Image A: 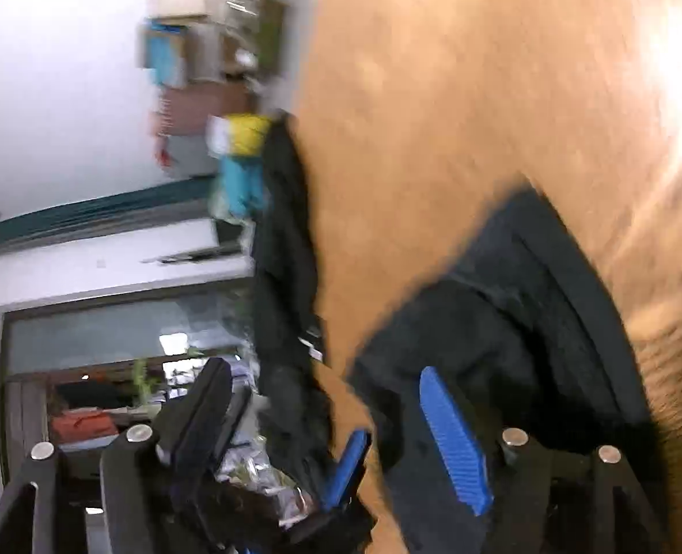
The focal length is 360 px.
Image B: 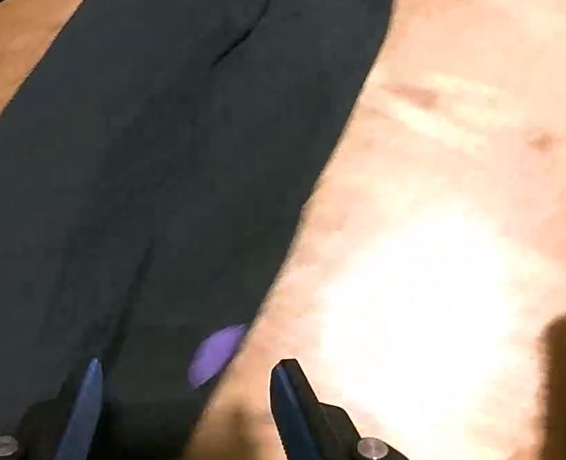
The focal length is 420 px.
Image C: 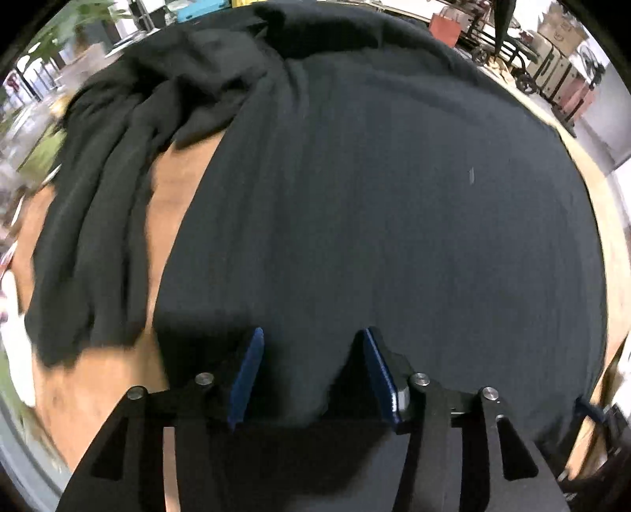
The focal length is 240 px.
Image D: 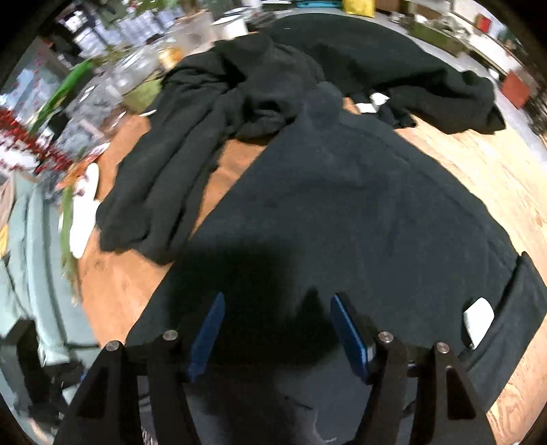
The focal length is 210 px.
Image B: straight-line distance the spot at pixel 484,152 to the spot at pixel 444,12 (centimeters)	13.1
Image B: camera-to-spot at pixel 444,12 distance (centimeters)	28.9
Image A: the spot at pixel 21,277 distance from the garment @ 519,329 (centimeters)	336.1
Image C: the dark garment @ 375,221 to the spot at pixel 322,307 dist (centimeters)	5.7
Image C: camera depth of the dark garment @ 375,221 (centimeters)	13.5
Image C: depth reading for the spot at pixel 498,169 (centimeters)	14.4
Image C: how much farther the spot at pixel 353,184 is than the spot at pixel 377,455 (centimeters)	4.3
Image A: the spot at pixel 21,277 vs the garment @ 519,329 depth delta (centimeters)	193.0
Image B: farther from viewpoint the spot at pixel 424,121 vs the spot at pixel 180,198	spot at pixel 424,121
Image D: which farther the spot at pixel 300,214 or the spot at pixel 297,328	spot at pixel 300,214
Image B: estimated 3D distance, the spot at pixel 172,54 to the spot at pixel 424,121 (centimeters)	16.2
